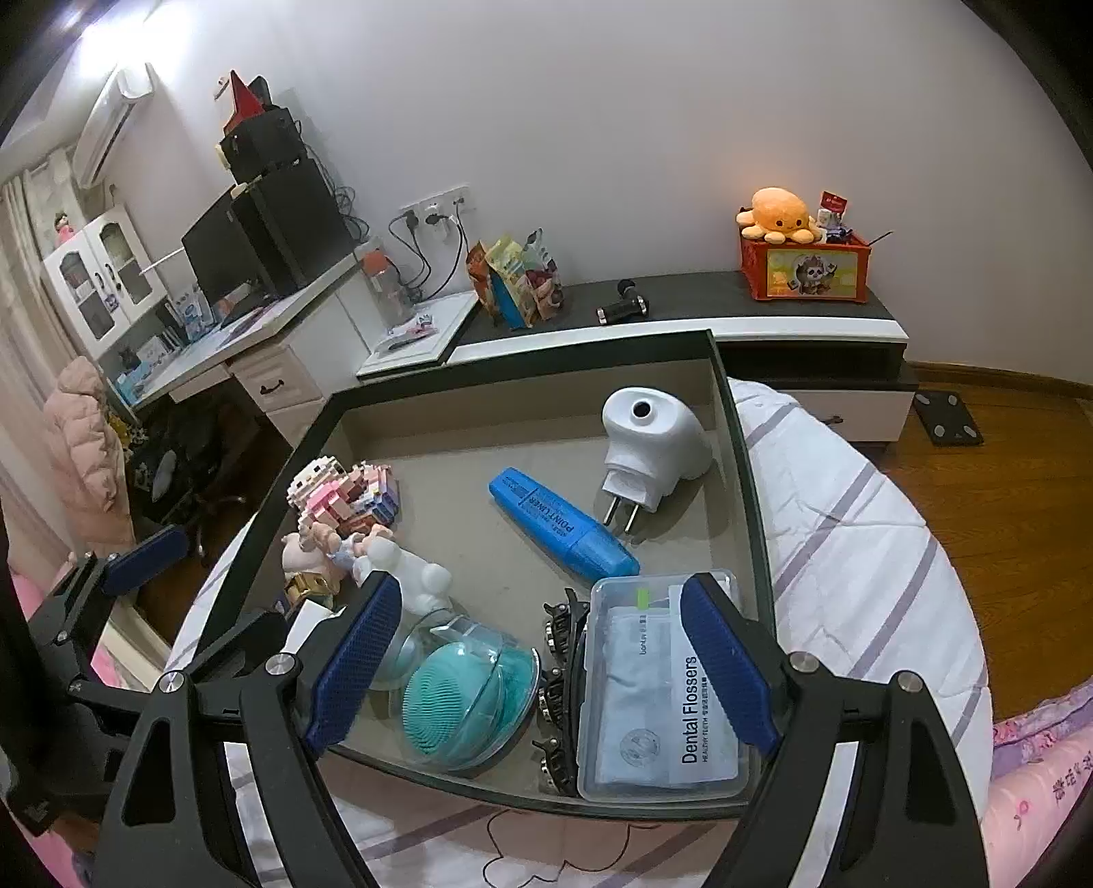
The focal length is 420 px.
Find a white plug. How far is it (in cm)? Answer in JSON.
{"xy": [649, 445], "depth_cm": 18.7}
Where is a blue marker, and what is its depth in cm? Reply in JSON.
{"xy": [561, 522], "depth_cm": 20.9}
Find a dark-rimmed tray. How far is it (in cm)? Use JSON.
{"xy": [734, 437], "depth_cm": 17.7}
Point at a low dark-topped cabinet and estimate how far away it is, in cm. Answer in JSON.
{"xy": [749, 305], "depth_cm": 88.1}
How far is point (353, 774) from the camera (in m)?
0.157
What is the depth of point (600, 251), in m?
1.098
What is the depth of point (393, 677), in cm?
16.5
